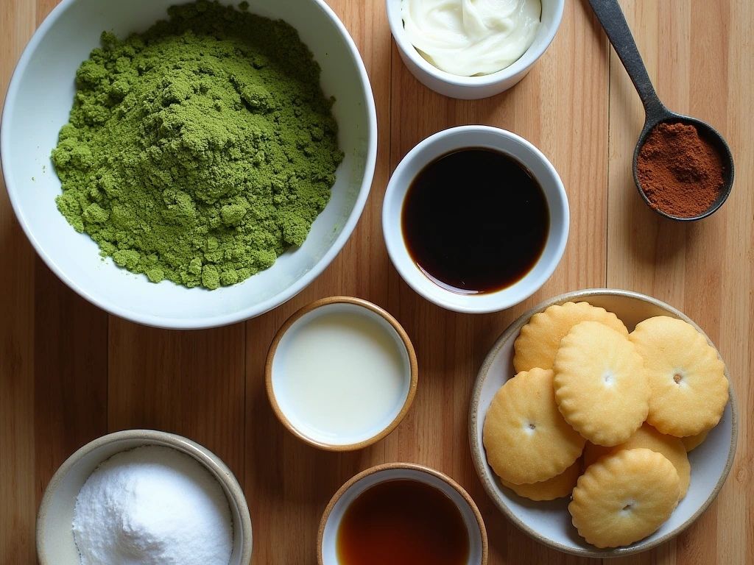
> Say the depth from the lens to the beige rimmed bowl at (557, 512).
49.2 centimeters or so.
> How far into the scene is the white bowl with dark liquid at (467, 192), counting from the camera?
The white bowl with dark liquid at (467, 192) sits about 48.8 centimeters away.
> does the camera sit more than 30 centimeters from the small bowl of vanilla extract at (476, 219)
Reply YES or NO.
YES
